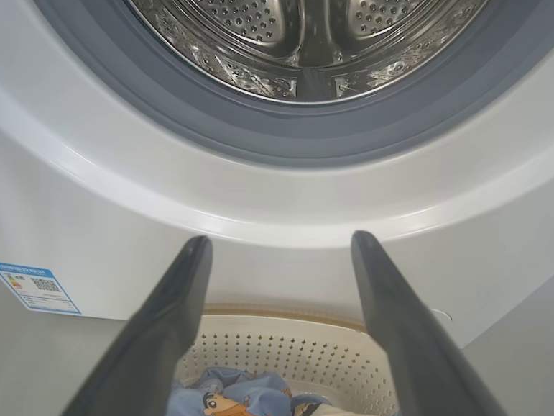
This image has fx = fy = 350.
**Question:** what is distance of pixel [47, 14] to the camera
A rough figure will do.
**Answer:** The camera is 19 centimeters from pixel [47, 14].

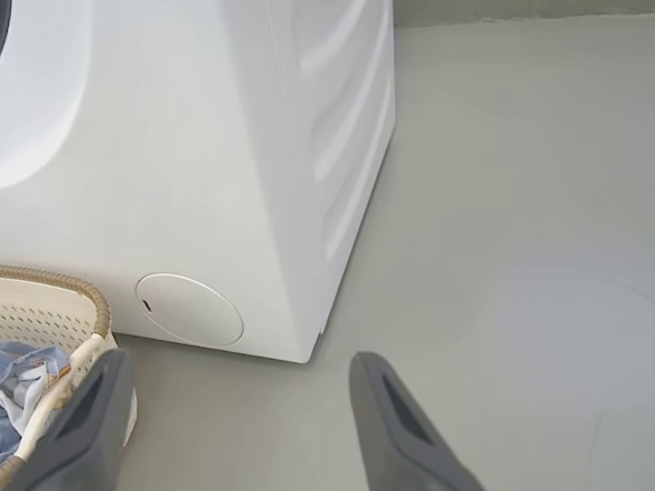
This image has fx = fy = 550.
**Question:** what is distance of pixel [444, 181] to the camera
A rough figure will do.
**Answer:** The camera is 70 centimeters from pixel [444, 181].

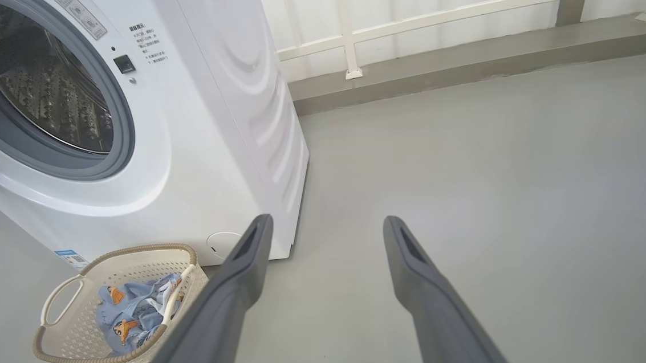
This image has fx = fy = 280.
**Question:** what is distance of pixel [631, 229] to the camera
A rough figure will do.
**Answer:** The camera is 48 centimeters from pixel [631, 229].

